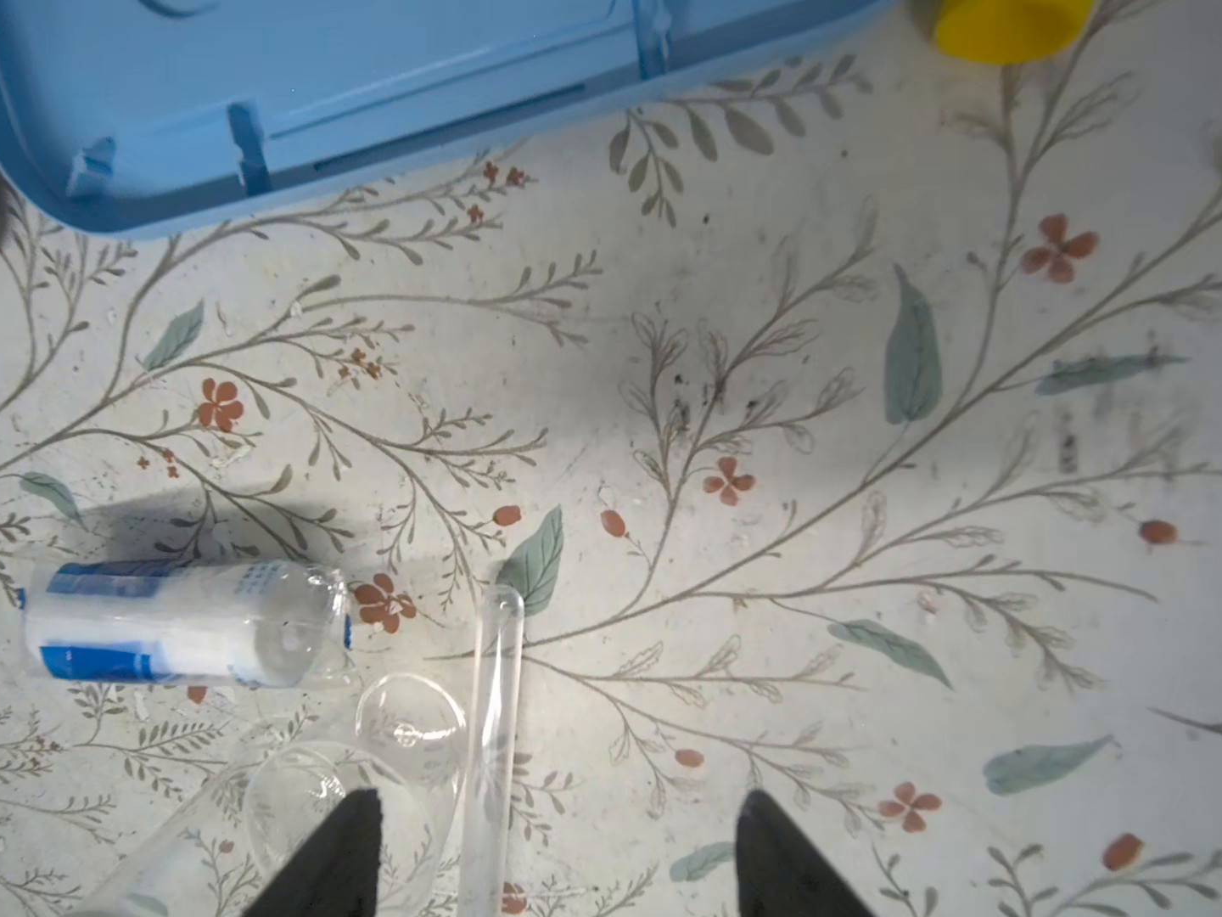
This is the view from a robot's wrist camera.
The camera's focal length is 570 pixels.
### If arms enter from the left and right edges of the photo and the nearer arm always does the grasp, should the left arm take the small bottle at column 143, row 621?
Yes

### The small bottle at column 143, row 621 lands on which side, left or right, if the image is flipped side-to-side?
Right

